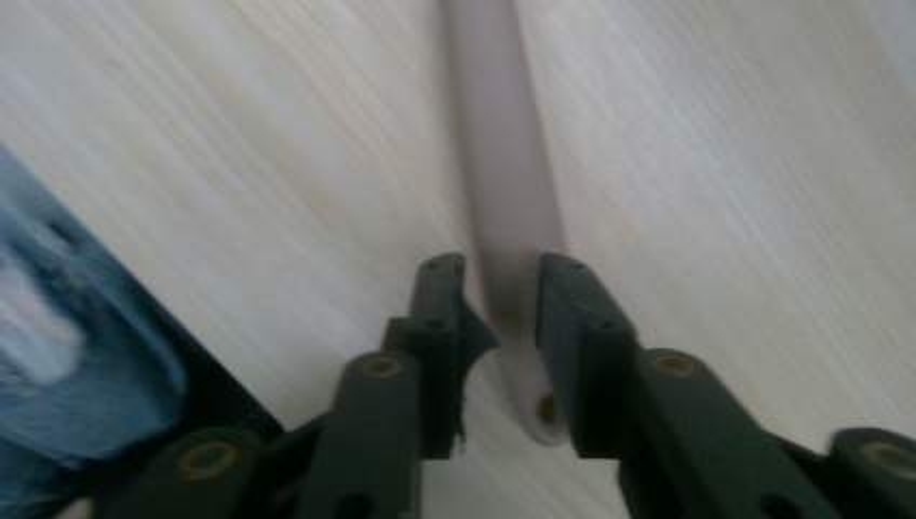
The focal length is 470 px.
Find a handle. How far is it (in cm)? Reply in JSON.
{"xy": [508, 195], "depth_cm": 12.3}
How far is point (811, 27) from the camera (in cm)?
11.9
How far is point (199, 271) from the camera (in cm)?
13.6
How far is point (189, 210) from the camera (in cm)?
13.2
